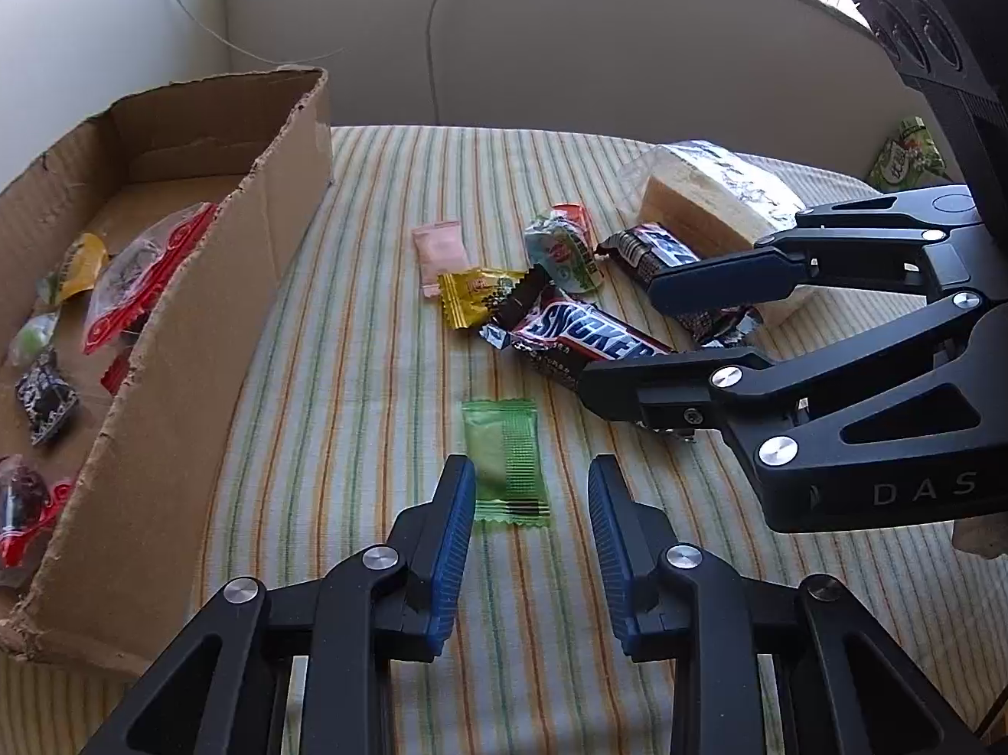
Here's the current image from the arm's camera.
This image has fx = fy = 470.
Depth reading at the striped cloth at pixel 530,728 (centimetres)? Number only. 8.9
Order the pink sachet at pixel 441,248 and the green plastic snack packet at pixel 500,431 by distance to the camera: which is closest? green plastic snack packet
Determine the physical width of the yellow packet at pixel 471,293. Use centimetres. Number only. 2.7
